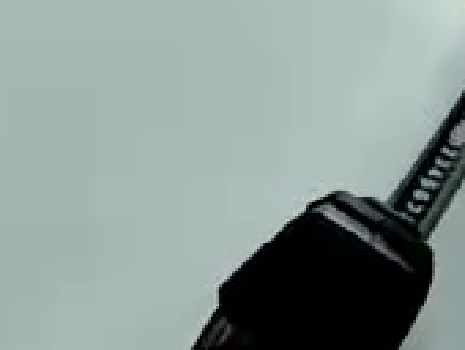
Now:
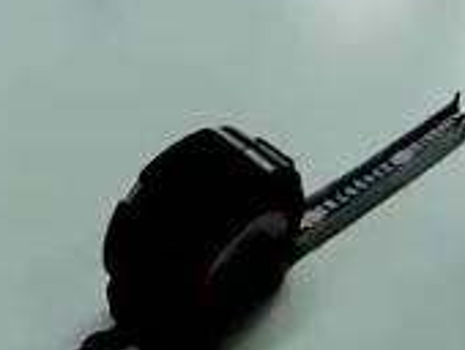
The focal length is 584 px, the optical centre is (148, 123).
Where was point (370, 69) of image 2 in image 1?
[381, 8]
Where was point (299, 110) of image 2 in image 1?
[322, 76]
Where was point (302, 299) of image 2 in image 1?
out of view
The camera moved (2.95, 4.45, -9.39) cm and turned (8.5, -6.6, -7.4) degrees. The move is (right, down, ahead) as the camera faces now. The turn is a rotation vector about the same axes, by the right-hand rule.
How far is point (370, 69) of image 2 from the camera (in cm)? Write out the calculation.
Same point in image 1: (381, 8)
Lens distortion: too large to triangulate
Estimated depth ≈ 47.2 cm
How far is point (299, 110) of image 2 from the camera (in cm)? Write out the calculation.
Same point in image 1: (322, 76)
Lens distortion: too large to triangulate
Estimated depth ≈ 40.7 cm
